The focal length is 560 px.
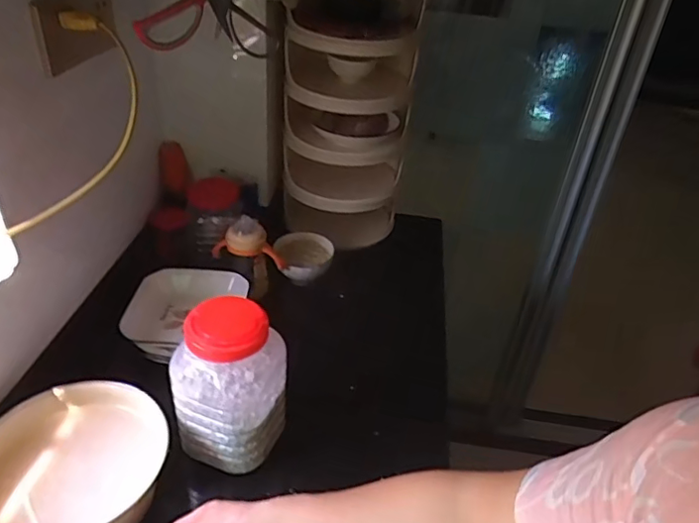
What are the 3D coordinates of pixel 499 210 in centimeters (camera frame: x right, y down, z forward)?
(37.8, -12.9, 140.4)

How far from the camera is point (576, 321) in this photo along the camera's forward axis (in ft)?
6.024

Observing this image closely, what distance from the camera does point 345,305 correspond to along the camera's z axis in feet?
4.995

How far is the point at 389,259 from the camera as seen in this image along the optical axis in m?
1.447

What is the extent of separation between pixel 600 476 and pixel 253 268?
0.734 m

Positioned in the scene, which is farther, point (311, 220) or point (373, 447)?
point (373, 447)

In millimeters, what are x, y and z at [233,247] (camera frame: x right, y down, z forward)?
(-196, -25, 955)

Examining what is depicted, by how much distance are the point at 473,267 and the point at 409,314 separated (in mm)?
218

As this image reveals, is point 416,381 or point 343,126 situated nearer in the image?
point 343,126

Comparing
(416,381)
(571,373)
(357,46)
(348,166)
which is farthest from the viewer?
(571,373)

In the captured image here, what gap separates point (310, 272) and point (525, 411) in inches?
48.01

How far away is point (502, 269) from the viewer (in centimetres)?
153.3

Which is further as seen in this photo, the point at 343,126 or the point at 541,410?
the point at 541,410

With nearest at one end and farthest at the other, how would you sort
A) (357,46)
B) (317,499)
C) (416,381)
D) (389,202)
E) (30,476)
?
(317,499)
(30,476)
(357,46)
(389,202)
(416,381)

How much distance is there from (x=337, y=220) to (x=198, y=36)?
0.419 metres

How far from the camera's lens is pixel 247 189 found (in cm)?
112.5

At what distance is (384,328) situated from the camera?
1.579 metres

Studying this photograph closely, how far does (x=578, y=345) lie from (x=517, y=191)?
2.336ft

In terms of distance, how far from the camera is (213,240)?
1037 mm

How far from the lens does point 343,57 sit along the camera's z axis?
3.309 ft

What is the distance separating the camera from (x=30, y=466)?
2.168 feet

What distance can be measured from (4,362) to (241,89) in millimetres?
579

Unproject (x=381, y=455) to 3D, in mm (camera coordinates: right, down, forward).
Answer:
(96, 579, 1693)
